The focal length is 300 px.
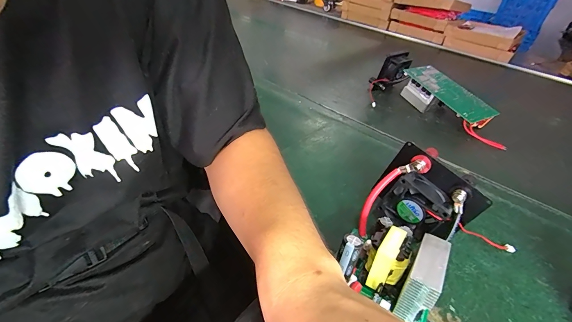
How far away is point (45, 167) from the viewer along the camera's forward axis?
220 mm

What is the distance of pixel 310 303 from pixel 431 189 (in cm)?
21.5

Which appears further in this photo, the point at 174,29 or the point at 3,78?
the point at 174,29

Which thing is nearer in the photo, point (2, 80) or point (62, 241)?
point (2, 80)

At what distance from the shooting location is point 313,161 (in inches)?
17.84

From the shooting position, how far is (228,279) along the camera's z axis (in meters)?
0.438

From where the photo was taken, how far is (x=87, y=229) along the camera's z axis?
285 mm

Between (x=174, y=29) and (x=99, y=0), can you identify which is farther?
(x=174, y=29)

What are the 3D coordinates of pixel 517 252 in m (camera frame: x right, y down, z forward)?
(0.270, 0.107, 0.345)

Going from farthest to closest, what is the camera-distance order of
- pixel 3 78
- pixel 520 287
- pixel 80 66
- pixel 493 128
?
pixel 493 128, pixel 520 287, pixel 80 66, pixel 3 78

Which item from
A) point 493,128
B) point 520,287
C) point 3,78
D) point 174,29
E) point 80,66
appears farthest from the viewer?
point 493,128

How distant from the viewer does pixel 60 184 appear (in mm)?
240

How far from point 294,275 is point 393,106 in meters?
0.582

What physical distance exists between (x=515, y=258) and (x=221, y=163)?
0.350m

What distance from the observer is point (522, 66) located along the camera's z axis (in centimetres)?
102.3

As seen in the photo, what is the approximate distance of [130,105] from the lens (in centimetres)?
22.9

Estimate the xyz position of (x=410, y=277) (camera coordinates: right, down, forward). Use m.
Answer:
(0.098, 0.091, 0.233)

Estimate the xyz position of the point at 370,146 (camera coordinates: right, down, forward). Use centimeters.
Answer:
(14.5, -2.6, 50.7)

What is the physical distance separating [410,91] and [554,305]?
48.4cm

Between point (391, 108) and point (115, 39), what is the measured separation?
1.925 feet

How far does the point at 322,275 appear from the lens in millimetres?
180

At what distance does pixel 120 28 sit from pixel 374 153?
398 mm

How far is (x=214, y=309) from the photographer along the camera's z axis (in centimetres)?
41.0
